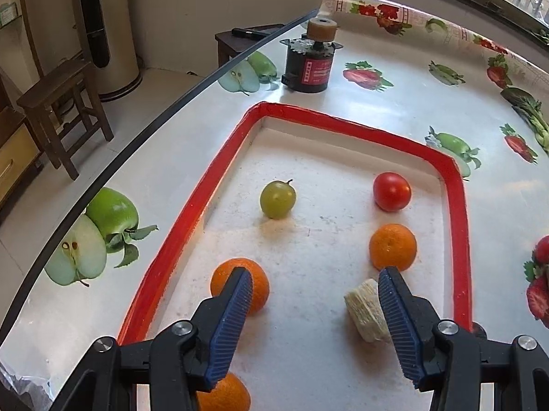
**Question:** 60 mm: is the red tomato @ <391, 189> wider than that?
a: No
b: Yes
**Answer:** a

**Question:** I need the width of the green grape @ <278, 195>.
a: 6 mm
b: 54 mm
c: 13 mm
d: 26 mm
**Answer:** d

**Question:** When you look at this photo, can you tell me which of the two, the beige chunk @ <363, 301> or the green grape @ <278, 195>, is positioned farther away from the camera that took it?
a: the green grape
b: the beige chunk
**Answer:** a

